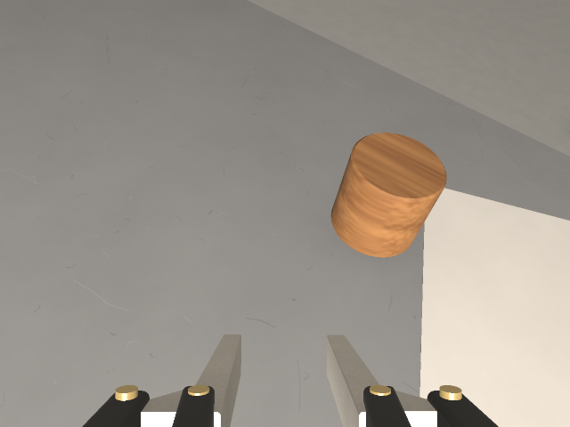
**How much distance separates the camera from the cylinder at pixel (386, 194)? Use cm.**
24.9 centimeters

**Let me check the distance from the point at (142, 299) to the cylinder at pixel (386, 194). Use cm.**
14.1 centimeters

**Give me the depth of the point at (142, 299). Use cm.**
24.8 centimeters

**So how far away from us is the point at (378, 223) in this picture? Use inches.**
10.5 inches

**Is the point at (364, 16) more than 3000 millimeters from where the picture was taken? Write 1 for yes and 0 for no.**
0

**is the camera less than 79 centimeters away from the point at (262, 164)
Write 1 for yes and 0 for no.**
1

